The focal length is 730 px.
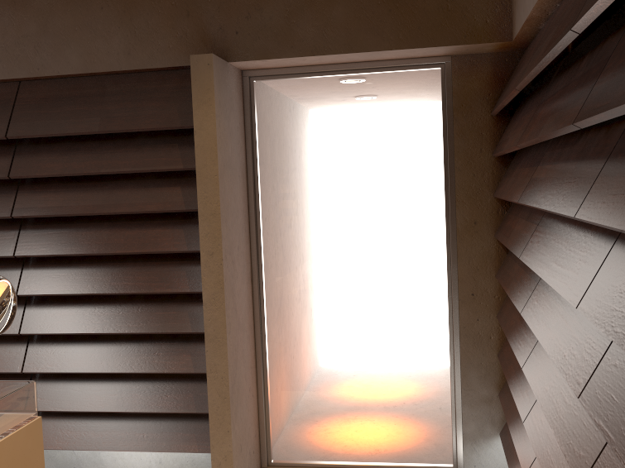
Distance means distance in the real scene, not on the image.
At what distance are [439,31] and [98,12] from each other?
1.58 meters

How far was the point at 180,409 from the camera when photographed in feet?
11.3

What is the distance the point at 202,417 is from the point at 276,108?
1540 mm

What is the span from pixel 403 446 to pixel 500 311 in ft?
2.74

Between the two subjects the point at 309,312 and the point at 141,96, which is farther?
the point at 309,312

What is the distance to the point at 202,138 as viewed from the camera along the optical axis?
314 cm

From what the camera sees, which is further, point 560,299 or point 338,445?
point 338,445

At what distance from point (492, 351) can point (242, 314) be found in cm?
120

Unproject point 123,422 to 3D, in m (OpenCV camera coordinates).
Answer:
(-0.92, 0.91, 3.55)

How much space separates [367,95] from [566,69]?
1.45 m

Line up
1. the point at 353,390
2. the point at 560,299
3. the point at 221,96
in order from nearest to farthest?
the point at 560,299
the point at 221,96
the point at 353,390

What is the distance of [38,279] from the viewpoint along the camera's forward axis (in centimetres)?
353

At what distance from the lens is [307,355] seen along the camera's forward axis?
368cm

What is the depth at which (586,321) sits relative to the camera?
176cm

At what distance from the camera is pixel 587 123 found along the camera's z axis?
1410 millimetres

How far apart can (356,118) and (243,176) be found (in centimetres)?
61

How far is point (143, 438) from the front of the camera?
3.50 meters

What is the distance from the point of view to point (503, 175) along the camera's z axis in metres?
3.44

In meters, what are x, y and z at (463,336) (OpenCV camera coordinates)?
(0.72, 0.49, 3.52)

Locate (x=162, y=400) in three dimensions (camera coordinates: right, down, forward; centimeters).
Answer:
(-71, 79, 346)

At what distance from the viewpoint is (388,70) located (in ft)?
11.5

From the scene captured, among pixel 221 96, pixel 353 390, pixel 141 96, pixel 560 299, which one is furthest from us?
pixel 353 390
